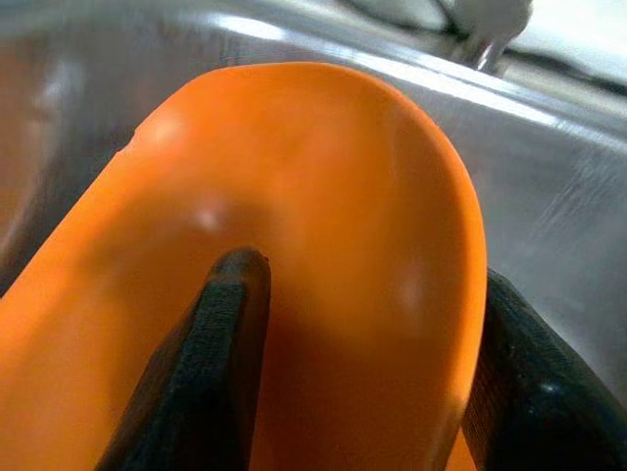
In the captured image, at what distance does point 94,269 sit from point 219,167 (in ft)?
0.181

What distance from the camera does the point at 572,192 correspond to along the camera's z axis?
29.2 centimetres

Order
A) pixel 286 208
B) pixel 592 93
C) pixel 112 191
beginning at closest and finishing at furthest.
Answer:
pixel 286 208 → pixel 112 191 → pixel 592 93

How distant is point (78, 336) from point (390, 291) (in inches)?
4.04

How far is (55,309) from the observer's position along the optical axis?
128mm

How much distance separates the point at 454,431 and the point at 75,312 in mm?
121

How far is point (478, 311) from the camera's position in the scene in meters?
0.063

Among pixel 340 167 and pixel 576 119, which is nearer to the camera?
pixel 340 167

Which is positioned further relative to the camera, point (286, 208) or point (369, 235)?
point (286, 208)

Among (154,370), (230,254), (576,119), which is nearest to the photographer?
(154,370)

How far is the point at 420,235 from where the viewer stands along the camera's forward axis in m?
0.079

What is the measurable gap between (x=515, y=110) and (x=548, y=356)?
25.4cm

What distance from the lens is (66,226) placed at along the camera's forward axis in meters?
0.140

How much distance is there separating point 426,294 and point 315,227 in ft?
0.140

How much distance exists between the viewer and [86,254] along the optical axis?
13.5 cm

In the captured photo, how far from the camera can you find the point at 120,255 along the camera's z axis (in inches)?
5.26

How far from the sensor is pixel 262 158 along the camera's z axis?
0.409 feet

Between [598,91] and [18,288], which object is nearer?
[18,288]

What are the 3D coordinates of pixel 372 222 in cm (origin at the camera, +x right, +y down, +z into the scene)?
(1.4, -0.2, 9.3)

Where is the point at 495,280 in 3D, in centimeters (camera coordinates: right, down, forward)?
(3.4, 0.9, 7.3)

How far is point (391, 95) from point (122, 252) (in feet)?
0.332

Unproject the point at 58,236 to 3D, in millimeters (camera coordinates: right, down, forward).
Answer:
(-91, 2, 139)

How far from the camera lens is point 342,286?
0.094 metres
